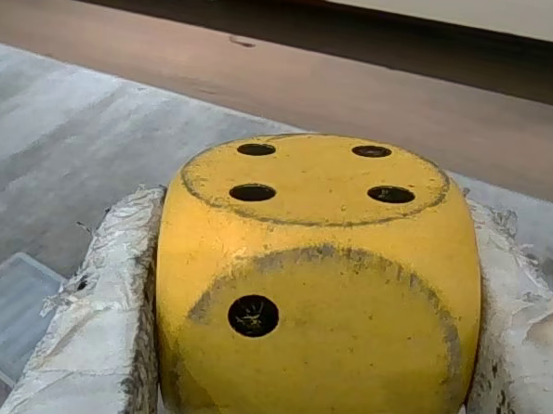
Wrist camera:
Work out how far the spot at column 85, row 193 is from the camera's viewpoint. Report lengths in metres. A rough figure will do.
1.15
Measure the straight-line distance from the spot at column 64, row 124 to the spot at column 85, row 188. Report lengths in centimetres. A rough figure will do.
26
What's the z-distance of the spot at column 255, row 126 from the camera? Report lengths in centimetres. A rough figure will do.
127
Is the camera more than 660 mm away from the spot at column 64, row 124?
yep
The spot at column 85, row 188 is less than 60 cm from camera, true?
nope
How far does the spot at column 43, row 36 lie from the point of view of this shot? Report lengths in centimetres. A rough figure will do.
170
